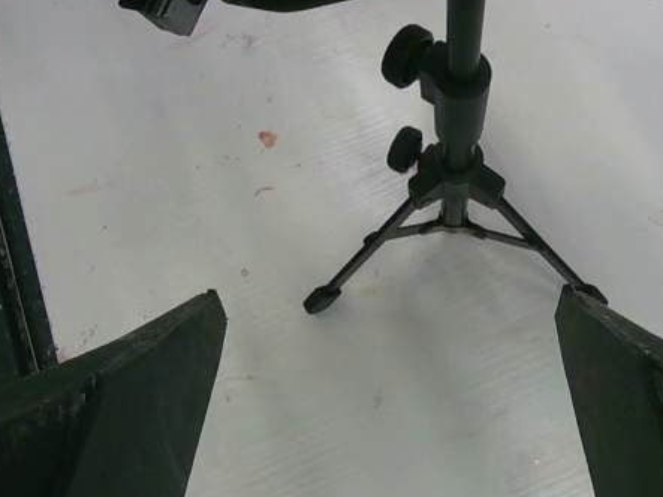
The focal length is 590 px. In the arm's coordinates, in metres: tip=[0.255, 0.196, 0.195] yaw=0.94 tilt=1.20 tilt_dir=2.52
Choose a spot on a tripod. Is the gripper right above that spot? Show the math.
Tripod: pixel (454, 72)
Going straight down, the gripper lands at: (414, 372)
Offset right in the picture ~ 0.020 m
Offset up in the picture ~ 0.075 m
Picture right, in the arm's axes = (cos(yaw), sin(yaw)) = (cos(0.94), sin(0.94)) = (0.590, 0.808)
Picture up, in the arm's axes = (-sin(yaw), cos(yaw)) = (-0.808, 0.590)
Move = offset right * picture right + offset up * picture up = 0.020 * (0.590, 0.808) + 0.075 * (-0.808, 0.590) = (-0.049, 0.060) m
New position = tip + move = (0.255, 0.196) + (-0.049, 0.060) = (0.206, 0.256) m
Distance to move = sqrt((-0.049)**2 + 0.060**2) = 0.077 m
Lined up (within 0.02 m)? 0.077 >= 0.02, so no
